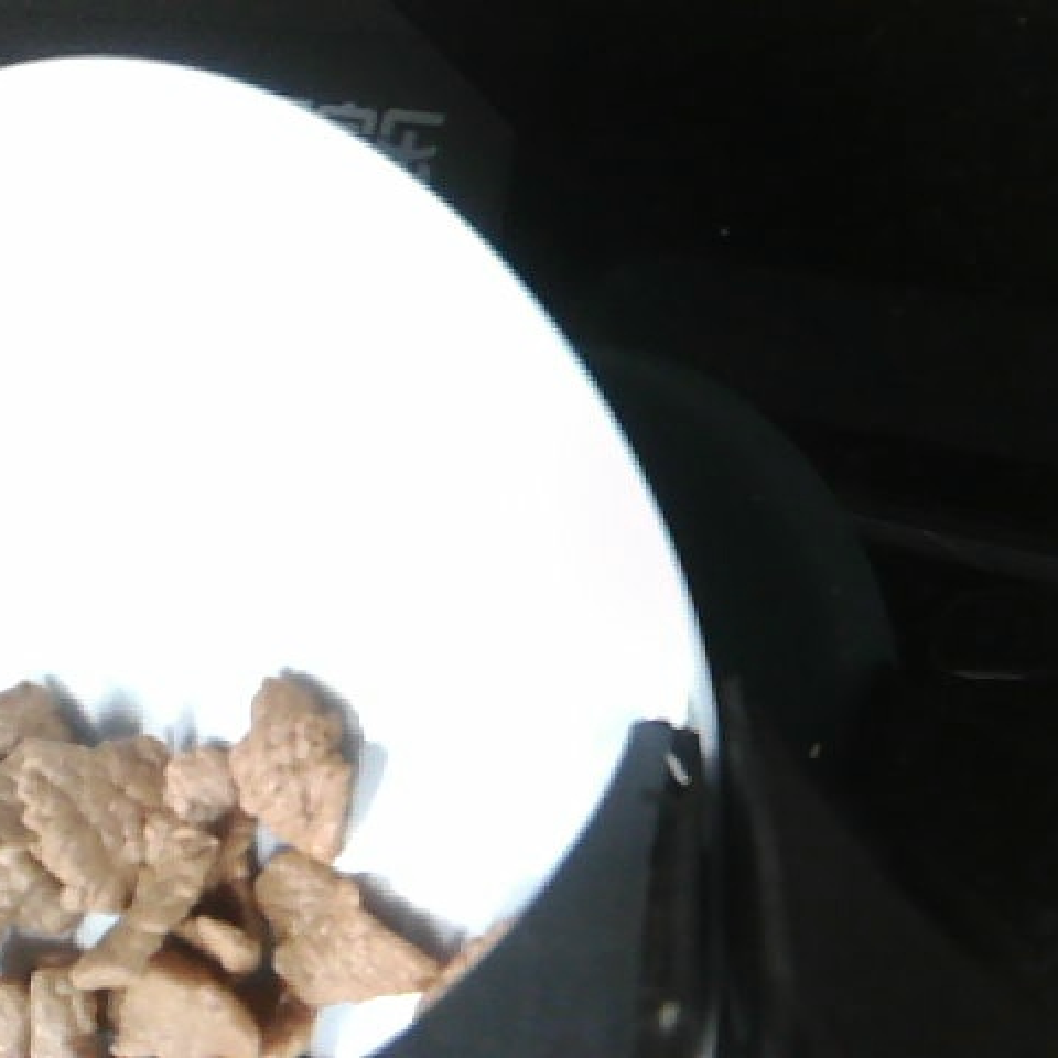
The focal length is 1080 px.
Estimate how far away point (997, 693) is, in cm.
15.8
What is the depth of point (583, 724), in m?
0.12
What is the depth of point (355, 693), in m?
0.14
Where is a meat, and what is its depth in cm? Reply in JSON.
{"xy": [289, 770], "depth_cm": 14.1}
